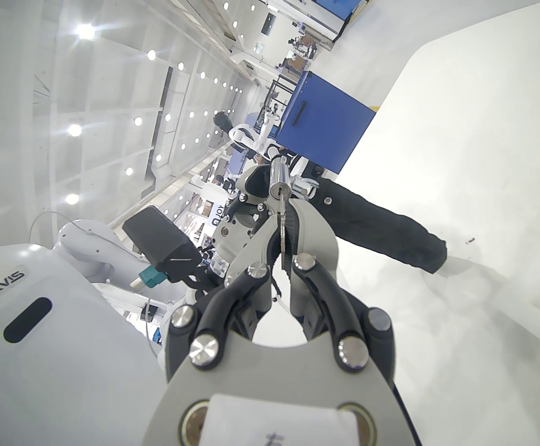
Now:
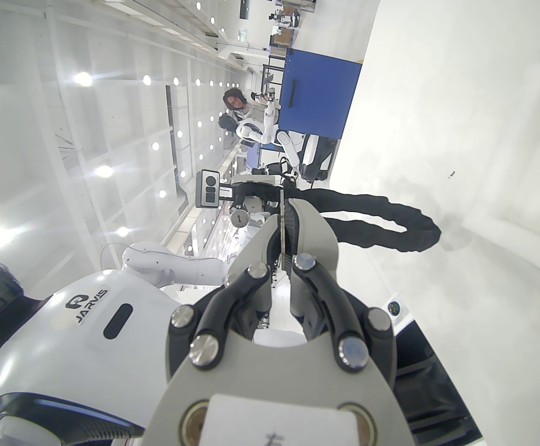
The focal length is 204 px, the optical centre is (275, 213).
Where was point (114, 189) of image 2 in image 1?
[78, 150]
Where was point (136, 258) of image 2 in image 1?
[74, 238]
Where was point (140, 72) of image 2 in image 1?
[147, 45]
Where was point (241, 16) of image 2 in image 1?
[263, 30]
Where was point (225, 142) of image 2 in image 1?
[212, 140]
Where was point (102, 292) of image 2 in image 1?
[17, 275]
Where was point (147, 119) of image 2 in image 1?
[139, 92]
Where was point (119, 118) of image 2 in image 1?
[109, 80]
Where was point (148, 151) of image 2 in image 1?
[128, 124]
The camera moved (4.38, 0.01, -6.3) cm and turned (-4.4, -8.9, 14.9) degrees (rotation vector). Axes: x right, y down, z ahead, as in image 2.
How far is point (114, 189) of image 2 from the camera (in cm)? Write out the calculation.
Same point in image 1: (78, 150)
Lens distortion: too large to triangulate
Depth by eye ≈ 344.5 cm
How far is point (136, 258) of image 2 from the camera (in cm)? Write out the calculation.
Same point in image 1: (74, 238)
Lens distortion: too large to triangulate
Depth by eye ≈ 51.4 cm
